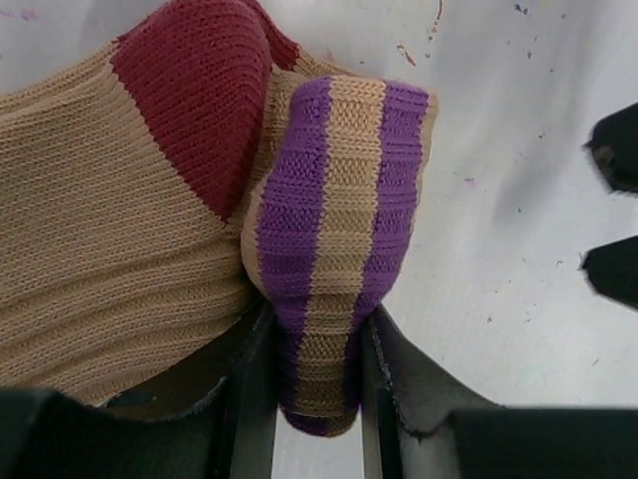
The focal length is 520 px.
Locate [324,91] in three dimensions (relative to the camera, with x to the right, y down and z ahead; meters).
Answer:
(0.001, -0.030, 0.105)

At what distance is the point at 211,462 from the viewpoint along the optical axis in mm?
68

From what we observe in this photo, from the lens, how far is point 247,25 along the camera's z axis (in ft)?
0.345

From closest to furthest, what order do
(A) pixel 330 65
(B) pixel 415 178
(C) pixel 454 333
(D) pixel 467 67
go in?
(B) pixel 415 178 < (A) pixel 330 65 < (D) pixel 467 67 < (C) pixel 454 333

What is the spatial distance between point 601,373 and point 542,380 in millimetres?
45

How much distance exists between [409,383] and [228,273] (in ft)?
0.210

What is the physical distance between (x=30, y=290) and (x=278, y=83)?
7.6 cm

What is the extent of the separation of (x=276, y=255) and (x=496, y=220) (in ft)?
0.359

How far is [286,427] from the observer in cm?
16.9

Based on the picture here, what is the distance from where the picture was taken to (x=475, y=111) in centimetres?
17.8

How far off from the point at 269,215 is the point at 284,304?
0.023m

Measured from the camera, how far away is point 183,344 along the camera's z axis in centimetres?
13.5

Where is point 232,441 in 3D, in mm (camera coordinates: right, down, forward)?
(-13, 31, 79)

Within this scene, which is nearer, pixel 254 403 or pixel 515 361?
pixel 254 403

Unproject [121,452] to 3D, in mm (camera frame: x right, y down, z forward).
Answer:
(-18, 19, 47)

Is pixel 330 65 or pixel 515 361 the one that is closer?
pixel 330 65

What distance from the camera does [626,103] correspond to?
214mm

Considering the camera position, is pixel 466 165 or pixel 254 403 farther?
pixel 466 165

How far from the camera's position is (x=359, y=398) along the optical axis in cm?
13.1

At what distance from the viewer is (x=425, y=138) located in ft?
0.397

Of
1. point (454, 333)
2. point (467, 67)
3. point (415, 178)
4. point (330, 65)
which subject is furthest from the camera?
point (454, 333)

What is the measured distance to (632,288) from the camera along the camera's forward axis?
14.0 centimetres

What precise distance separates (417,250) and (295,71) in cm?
7.5
